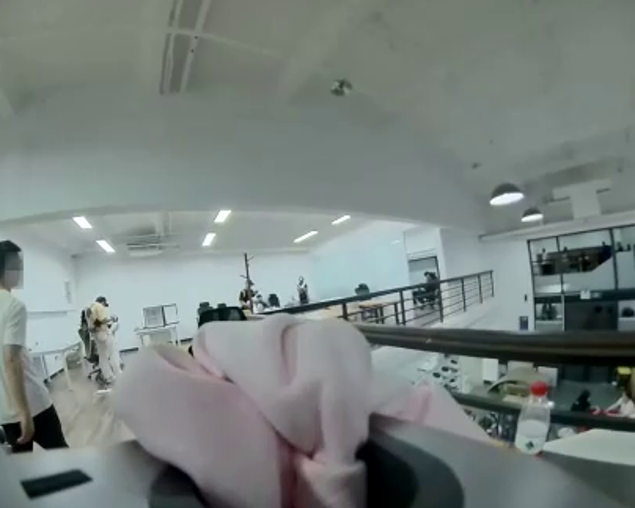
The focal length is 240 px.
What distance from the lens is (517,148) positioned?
3549 millimetres

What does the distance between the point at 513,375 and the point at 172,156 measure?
8849 mm

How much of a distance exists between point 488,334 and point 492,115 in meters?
4.044

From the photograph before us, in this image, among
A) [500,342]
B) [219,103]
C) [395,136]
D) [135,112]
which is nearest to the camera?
[500,342]

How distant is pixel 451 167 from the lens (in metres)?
4.312

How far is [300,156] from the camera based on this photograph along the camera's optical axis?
2.851m

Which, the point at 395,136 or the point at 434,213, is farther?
the point at 434,213

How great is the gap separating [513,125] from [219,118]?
4.290m

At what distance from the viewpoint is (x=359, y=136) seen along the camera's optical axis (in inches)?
132.14

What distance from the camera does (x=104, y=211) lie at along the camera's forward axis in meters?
1.778

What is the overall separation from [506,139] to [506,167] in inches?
37.65

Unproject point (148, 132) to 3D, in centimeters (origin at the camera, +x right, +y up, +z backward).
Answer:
(-161.4, 122.5, -195.5)

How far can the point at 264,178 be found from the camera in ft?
8.521

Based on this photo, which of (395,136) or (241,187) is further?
(395,136)

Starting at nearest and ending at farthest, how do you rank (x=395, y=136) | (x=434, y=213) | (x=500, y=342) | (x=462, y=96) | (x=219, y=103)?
1. (x=500, y=342)
2. (x=219, y=103)
3. (x=462, y=96)
4. (x=395, y=136)
5. (x=434, y=213)

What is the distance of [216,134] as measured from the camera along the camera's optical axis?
2325 millimetres

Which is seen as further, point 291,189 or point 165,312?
point 165,312

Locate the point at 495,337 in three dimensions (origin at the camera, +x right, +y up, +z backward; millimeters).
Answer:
(524, -227, -572)

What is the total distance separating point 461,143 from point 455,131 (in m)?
0.360

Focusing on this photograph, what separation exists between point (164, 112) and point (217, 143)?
64.6 centimetres

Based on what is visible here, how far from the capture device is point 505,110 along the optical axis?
2.868 metres

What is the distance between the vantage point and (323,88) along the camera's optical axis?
8.992ft

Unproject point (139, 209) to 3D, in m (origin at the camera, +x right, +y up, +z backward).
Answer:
(-1.656, 0.458, -1.938)
